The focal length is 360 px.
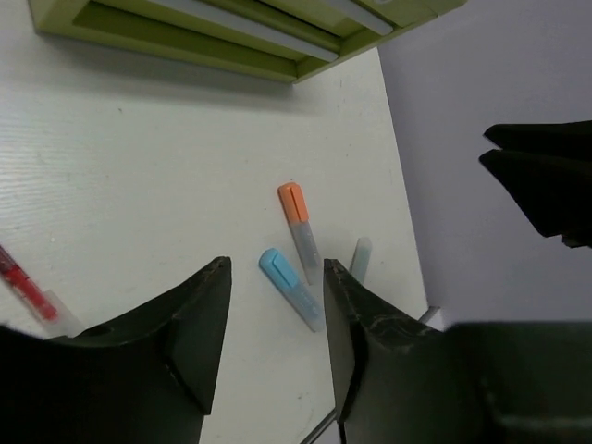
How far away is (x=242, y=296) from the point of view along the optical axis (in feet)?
1.121

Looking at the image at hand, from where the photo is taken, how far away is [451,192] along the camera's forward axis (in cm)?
66.8

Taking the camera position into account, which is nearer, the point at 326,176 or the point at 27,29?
the point at 27,29

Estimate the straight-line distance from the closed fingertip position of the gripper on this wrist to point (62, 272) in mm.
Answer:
161

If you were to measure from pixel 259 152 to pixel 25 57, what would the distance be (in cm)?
20.8

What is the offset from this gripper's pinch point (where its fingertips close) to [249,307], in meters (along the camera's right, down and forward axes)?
(-0.033, 0.061, 0.197)

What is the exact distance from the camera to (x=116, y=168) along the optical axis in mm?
265

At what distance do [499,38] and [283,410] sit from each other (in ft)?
2.096

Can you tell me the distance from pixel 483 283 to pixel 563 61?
37.8 cm

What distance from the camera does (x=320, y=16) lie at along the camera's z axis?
31.9 centimetres

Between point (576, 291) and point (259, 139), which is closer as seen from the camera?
point (259, 139)

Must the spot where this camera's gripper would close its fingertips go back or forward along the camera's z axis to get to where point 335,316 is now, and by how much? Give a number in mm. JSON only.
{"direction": "back", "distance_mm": 33}

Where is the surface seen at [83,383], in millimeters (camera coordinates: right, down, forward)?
(-30, 23, 52)

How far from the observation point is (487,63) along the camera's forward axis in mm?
599

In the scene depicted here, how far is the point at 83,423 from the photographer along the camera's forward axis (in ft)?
0.179

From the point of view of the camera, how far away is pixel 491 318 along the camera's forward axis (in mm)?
667

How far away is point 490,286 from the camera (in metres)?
0.657

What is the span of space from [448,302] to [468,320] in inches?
1.87

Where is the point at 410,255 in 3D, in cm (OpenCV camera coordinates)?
(21.8, 5.4, 65.2)

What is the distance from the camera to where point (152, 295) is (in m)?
0.274

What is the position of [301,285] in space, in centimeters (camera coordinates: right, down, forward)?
(1.3, 6.4, 38.7)

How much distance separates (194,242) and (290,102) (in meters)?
0.223

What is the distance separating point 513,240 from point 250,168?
501mm

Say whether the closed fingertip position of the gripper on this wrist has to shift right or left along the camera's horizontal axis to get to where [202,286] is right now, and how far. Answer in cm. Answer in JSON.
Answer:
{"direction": "left", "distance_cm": 2.1}

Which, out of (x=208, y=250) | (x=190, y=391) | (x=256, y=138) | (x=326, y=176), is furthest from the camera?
(x=326, y=176)

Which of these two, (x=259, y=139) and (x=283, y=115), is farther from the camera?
(x=283, y=115)

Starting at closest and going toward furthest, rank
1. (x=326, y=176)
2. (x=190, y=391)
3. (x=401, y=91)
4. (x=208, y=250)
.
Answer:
1. (x=190, y=391)
2. (x=208, y=250)
3. (x=326, y=176)
4. (x=401, y=91)
